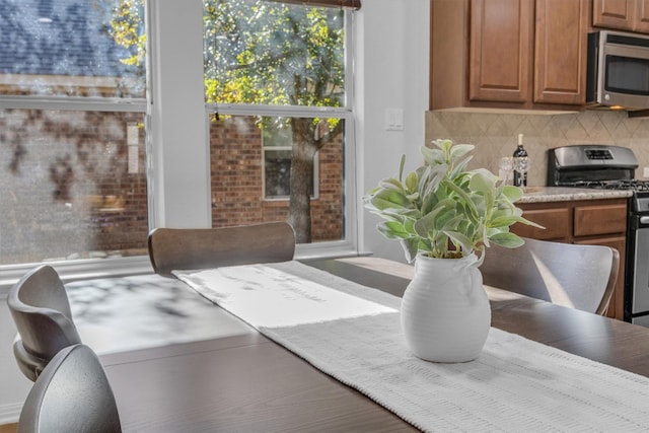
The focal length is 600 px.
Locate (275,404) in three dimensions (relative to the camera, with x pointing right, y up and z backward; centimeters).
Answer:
(-6, -23, -73)

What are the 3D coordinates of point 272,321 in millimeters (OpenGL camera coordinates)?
(-95, -191, -1088)

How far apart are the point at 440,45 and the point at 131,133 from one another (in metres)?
1.73

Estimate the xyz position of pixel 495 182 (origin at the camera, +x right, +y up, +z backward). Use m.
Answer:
(0.25, 0.05, -0.87)

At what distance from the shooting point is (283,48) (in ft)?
9.59

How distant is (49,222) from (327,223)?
131 centimetres

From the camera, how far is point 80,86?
8.30 ft

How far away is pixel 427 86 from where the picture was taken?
328 cm

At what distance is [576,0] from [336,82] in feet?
5.03

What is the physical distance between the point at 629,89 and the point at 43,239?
3.37 metres

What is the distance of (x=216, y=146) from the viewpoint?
2.82 m

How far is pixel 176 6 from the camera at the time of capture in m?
2.60

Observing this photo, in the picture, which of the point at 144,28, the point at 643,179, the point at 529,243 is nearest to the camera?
the point at 529,243

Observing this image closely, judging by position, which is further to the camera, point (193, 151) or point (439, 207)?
point (193, 151)

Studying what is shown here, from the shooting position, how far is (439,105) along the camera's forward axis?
335cm

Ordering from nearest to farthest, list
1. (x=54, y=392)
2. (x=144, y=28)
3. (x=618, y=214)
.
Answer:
(x=54, y=392) → (x=144, y=28) → (x=618, y=214)

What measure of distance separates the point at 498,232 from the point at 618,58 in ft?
10.6

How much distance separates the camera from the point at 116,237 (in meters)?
2.67

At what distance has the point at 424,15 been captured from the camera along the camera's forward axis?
10.5 feet

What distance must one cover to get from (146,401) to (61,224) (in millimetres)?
2051

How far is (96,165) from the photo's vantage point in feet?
8.50

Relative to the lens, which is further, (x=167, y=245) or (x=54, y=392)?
(x=167, y=245)

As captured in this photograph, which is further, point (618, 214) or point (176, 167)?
point (618, 214)
